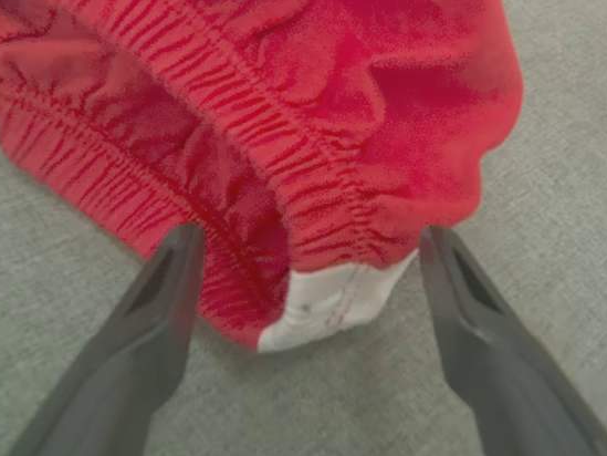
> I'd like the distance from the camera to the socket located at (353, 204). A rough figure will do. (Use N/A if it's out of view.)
N/A
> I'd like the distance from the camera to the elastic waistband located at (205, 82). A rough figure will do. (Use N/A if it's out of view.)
It's about 4 inches away.
